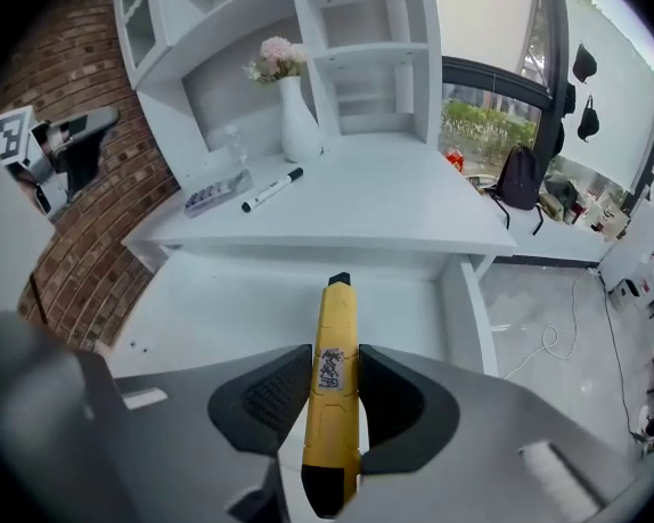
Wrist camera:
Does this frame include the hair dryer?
No.

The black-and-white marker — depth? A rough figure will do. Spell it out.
Twenty-eight centimetres.

